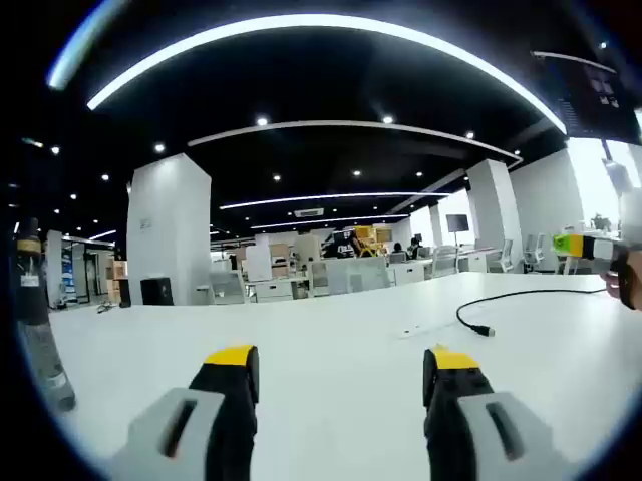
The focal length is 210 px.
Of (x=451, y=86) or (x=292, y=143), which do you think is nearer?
(x=451, y=86)

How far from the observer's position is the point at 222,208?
487.1 cm

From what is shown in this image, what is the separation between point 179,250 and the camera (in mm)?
2023

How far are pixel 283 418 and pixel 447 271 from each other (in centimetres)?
278.4

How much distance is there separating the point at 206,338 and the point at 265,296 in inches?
70.06

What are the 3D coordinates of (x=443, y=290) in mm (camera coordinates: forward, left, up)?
(742, -421, -170)

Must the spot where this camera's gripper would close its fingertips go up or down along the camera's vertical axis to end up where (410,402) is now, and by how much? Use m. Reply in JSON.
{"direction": "down", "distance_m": 0.124}

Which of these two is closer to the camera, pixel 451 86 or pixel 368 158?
pixel 451 86

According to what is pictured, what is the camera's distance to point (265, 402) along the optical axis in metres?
0.201

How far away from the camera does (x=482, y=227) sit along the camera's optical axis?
11.811 ft

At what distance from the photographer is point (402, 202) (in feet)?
18.359

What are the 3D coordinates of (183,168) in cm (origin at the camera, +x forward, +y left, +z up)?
(207.6, 199.0, 101.1)

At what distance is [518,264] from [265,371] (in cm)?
458.9

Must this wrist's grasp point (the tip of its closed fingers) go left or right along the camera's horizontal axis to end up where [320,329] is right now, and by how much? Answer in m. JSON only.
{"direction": "left", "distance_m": 0.037}

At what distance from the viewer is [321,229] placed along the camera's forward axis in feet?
18.477

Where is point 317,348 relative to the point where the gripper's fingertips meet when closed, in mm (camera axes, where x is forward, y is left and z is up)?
(256, 34, -149)

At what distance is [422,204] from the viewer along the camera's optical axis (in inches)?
230.28

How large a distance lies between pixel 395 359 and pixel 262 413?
21.6 cm

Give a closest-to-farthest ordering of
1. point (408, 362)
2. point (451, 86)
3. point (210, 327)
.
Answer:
1. point (408, 362)
2. point (210, 327)
3. point (451, 86)

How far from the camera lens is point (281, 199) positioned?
4962 mm

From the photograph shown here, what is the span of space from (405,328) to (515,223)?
4373mm

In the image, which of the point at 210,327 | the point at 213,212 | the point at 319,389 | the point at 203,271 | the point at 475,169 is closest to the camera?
the point at 319,389

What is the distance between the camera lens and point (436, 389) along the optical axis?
71 millimetres

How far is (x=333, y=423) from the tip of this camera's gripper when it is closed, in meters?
0.139

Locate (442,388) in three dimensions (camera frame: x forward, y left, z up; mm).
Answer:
(68, -46, -62)

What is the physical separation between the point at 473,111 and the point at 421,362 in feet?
11.838

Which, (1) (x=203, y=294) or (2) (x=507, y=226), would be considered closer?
(1) (x=203, y=294)
